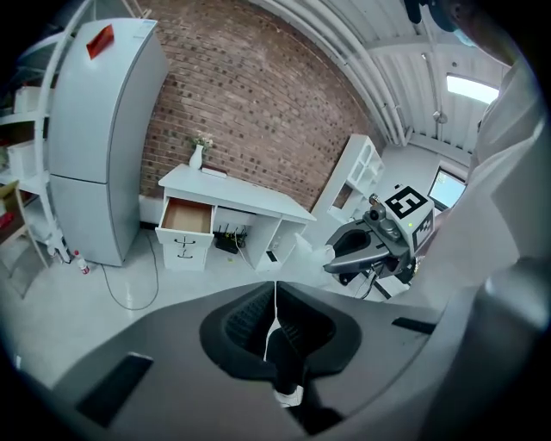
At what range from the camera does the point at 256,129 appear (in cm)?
116.9

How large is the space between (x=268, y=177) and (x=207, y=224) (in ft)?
3.068

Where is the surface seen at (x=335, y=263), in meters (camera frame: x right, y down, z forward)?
(0.088, 0.067, 0.180)

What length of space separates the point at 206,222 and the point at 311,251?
0.882 meters

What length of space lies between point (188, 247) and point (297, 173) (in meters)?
1.489

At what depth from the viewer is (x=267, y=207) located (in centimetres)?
100.8

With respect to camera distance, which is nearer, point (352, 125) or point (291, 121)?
point (291, 121)

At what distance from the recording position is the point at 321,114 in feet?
4.373

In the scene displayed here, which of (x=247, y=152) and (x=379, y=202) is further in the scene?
(x=247, y=152)

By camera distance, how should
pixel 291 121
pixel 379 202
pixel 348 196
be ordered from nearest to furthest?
pixel 379 202 < pixel 291 121 < pixel 348 196

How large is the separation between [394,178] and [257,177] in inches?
104.74

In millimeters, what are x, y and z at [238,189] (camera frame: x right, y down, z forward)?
(-324, -258, 1090)

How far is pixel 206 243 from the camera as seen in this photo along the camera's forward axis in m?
0.744

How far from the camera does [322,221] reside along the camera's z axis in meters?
1.894

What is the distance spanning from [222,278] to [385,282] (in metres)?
2.971

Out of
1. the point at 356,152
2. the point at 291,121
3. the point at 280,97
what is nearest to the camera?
the point at 280,97

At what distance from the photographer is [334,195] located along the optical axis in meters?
1.778

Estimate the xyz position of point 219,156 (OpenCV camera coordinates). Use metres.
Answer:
(-0.561, -0.623, 1.167)

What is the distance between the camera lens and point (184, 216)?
80.5 cm

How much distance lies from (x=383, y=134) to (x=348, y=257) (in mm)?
3323

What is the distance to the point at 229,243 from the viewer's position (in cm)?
152.2

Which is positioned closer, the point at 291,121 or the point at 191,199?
the point at 191,199

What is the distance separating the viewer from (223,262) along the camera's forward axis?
50.99 inches
